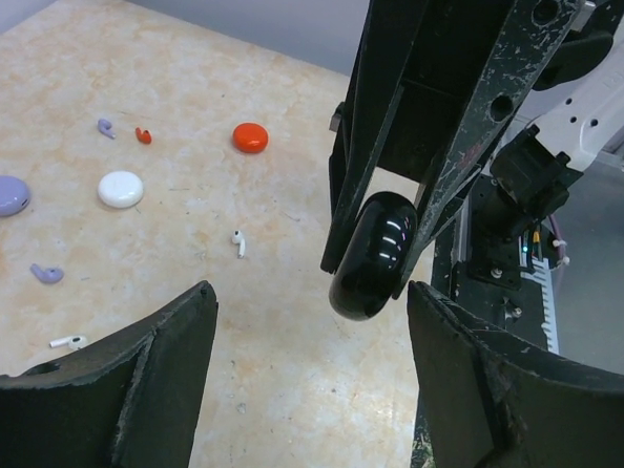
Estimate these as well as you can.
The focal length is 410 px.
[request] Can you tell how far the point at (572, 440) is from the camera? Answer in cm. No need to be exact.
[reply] 6 cm
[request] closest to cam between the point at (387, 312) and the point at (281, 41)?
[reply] the point at (387, 312)
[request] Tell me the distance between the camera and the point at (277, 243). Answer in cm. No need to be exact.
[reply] 49 cm
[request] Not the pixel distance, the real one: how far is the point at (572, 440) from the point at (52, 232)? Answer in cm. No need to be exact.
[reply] 50 cm
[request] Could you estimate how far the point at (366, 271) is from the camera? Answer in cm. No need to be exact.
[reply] 14 cm
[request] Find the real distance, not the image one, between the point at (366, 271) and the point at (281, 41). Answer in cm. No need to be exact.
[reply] 74 cm
